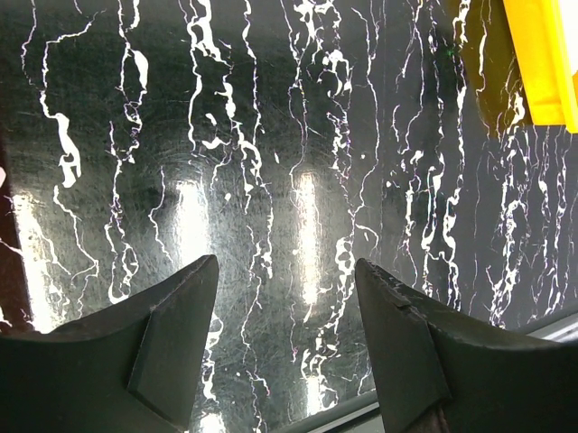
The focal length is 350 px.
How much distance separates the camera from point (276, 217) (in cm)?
34.1

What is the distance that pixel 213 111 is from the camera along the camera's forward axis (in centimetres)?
29.8

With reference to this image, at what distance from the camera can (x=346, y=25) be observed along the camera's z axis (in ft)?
1.132

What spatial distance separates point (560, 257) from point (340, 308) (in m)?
0.470

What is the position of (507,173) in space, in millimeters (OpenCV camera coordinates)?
(312, -67, 502)

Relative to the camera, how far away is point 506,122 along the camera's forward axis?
48.5cm

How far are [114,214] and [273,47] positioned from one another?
0.649ft

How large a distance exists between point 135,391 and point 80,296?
239 mm

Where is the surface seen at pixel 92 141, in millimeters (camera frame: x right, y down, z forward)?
(-147, -59, 260)

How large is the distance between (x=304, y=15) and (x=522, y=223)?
452 mm

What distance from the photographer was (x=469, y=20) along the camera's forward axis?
42.3 centimetres

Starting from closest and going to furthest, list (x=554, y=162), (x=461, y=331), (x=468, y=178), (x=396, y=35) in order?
(x=461, y=331) → (x=396, y=35) → (x=468, y=178) → (x=554, y=162)

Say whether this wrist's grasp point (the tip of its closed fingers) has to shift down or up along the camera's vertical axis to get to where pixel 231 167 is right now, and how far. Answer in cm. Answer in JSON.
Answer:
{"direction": "up", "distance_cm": 6.6}

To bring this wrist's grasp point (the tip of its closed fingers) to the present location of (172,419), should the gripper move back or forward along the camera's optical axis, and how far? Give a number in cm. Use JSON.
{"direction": "back", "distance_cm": 5.4}

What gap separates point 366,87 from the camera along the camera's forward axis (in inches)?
14.44

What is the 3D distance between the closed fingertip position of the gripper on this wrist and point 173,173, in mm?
179

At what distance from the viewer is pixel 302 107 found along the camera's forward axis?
0.336 metres

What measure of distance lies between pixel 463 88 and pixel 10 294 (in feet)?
1.661

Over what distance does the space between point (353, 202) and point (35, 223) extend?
11.19 inches

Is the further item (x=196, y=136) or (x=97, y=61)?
(x=196, y=136)

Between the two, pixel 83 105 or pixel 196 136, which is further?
pixel 196 136

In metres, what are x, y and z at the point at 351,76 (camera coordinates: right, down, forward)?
(0.062, -0.146, 0.356)

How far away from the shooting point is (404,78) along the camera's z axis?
0.389 m

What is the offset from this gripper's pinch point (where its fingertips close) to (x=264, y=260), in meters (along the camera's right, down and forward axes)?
(-0.023, 0.020, 0.192)

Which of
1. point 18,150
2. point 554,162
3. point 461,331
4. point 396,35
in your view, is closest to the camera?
point 461,331

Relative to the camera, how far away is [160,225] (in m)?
0.291

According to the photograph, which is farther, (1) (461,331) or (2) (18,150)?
(2) (18,150)
